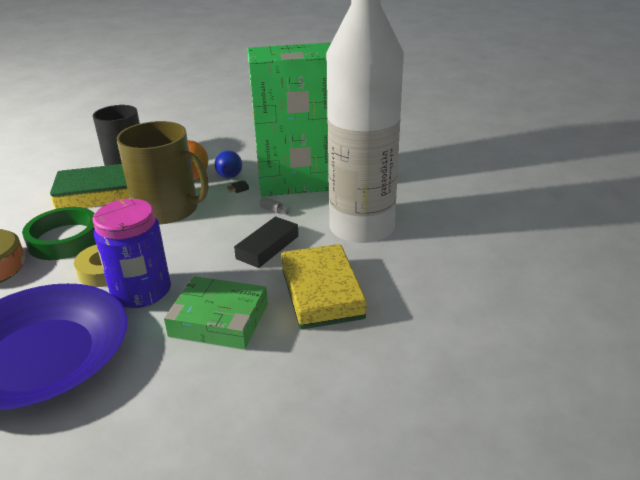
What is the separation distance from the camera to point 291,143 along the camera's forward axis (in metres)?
0.860

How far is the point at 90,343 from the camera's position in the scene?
64.1 cm

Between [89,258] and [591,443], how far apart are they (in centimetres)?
57.8

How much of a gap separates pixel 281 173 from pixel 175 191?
0.505 ft

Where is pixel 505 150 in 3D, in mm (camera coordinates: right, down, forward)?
(306, -148, 1010)

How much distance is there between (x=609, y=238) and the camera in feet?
2.586

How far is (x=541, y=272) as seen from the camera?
732 millimetres

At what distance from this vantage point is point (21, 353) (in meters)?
0.631

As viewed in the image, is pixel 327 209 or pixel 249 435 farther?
pixel 327 209

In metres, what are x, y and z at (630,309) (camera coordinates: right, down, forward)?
(0.340, 0.076, 0.672)

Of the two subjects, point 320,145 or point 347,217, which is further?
point 320,145

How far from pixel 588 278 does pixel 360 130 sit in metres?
0.319

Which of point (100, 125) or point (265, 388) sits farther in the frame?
point (100, 125)

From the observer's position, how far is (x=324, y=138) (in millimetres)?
862

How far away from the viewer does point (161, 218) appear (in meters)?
0.837

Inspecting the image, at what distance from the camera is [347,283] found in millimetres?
679

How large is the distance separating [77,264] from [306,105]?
1.176 ft
